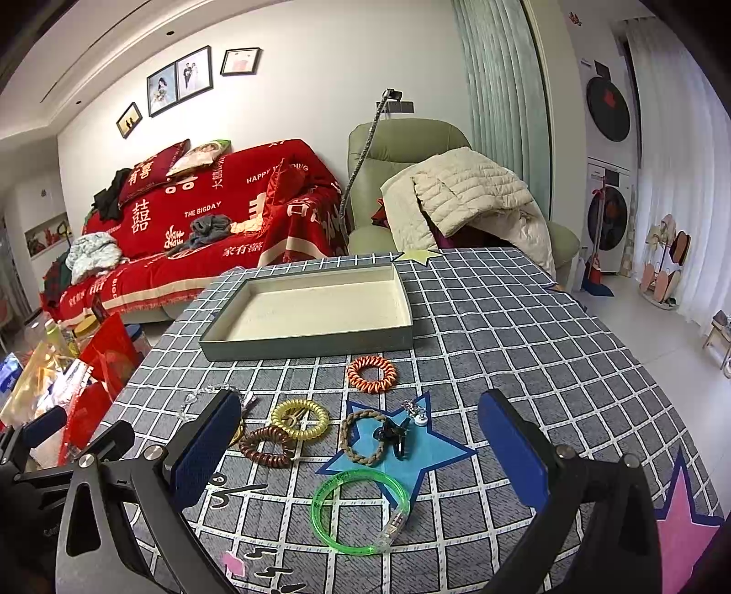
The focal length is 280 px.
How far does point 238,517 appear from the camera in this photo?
0.173 m

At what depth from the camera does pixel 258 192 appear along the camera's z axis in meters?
1.579

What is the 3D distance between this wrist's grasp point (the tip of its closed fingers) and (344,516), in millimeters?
130

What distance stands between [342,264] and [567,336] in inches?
18.37

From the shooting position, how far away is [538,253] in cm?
78.4

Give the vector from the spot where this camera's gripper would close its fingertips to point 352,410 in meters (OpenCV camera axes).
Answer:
(-0.006, 0.063, 0.143)

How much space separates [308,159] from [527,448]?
184.4cm

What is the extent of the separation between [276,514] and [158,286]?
1.479m

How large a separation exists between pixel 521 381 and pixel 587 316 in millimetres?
222

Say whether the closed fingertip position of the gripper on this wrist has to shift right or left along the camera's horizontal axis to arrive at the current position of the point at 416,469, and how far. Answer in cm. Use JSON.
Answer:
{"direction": "right", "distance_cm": 4.8}

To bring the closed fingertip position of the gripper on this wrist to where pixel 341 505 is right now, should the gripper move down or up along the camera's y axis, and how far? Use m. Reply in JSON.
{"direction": "down", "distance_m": 0.116}

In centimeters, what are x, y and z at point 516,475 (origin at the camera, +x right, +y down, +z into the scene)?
(5.0, 5.1, 6.7)

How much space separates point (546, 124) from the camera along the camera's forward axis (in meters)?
0.901

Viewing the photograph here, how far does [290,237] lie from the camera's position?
107.2 cm

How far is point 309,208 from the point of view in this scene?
1.066 m

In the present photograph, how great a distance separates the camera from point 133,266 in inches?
53.23

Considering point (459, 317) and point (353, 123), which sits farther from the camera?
point (353, 123)

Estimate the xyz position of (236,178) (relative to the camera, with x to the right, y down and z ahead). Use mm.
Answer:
(-786, -871, 1560)

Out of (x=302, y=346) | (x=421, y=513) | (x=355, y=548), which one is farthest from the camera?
(x=302, y=346)

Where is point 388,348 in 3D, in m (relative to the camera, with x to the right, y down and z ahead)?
(0.037, 0.044, 0.345)

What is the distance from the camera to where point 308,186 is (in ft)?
4.928

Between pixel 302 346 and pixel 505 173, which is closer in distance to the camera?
pixel 302 346

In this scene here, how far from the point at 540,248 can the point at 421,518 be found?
916mm

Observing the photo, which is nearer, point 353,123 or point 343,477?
point 343,477

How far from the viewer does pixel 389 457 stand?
22.0 cm

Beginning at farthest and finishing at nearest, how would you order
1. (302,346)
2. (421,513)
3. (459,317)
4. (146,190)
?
(146,190) > (459,317) > (302,346) > (421,513)

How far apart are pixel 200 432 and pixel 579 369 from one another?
1.230ft
